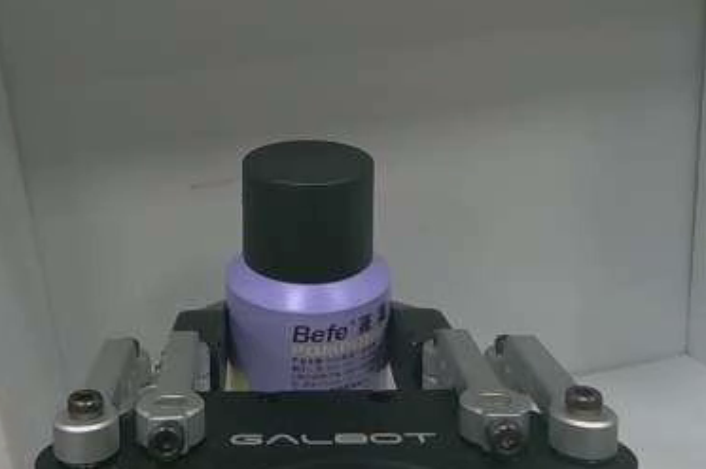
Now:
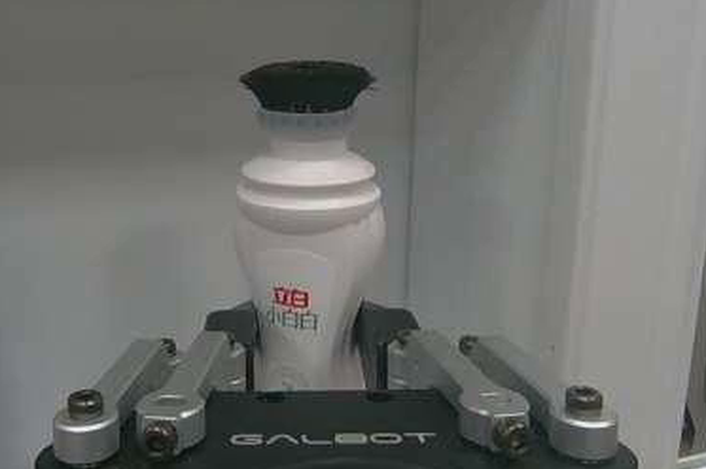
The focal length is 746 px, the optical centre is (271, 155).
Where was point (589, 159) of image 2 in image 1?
out of view
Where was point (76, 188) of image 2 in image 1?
[388, 147]
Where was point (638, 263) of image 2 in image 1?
out of view
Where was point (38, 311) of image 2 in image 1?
hidden
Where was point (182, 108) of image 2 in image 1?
[483, 62]
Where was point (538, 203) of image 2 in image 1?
out of view
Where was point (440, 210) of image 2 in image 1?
out of view
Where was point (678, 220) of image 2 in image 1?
out of view
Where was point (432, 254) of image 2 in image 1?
out of view
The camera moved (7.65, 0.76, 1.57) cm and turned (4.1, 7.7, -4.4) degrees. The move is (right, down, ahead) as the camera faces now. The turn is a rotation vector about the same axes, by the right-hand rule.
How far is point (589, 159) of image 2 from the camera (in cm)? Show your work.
Match in image 1: out of view, so can't triangulate
Estimated depth ≈ 20.1 cm
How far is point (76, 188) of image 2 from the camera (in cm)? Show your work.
Match in image 1: (388, 147)
Lens distortion: small
Without the rotation = (388, 147) rotated by (-4.1, -7.7, 4.4) degrees = (285, 205)
Shift in x = 285 − 76 = 209 px
Pixels from centre = 285 − 271 = 14 px
Depth = (focal length × move right − pixels from centre × move ahead) ÷ shift = (746 × 7.65 − 14 × 1.57) ÷ 209 = (5706.9 − 21.98) ÷ 209 = 5684.92 ÷ 209 = 27.2 cm
